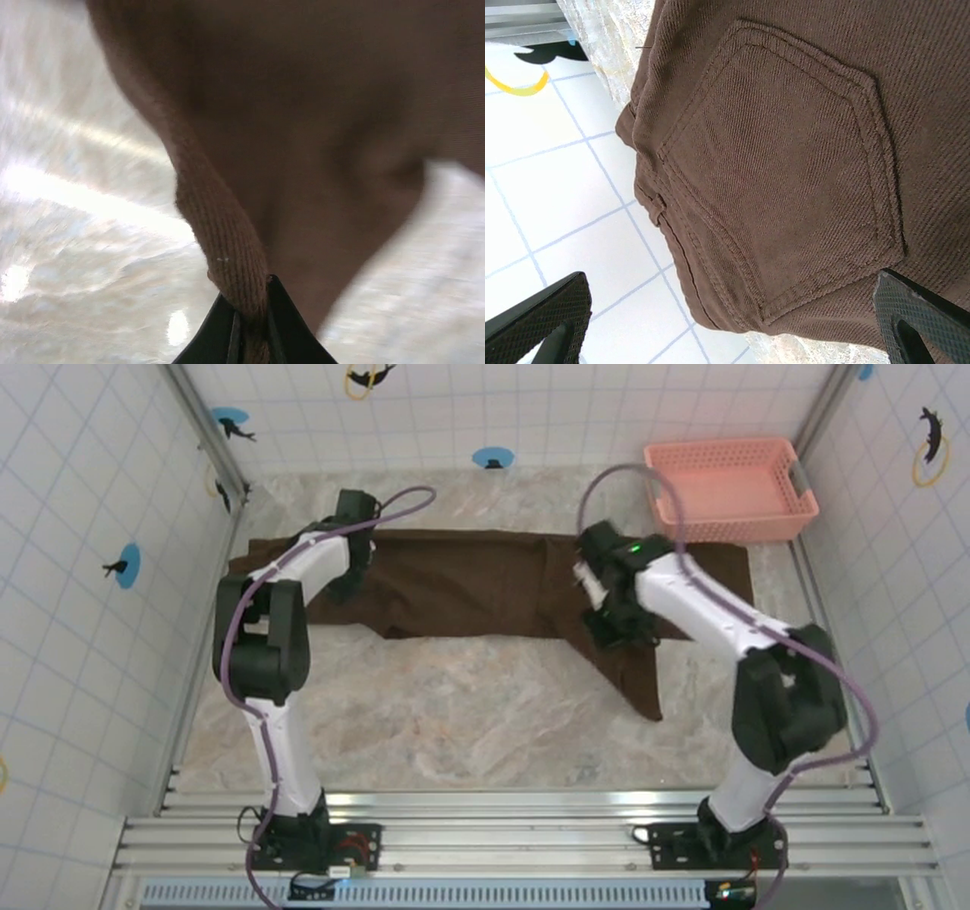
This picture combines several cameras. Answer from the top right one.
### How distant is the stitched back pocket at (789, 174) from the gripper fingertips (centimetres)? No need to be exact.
6 centimetres.

